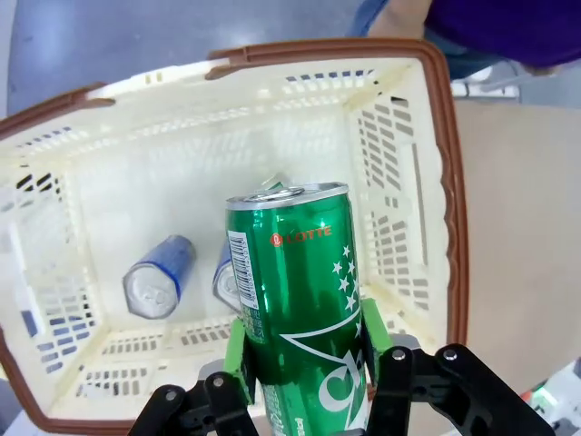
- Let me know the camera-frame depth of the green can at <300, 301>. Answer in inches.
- 4in
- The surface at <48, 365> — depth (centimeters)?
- 24cm
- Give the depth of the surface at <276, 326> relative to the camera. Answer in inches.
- 4in
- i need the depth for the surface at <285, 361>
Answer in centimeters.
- 11cm
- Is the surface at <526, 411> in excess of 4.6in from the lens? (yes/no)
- no
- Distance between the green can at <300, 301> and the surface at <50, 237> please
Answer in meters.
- 0.33m
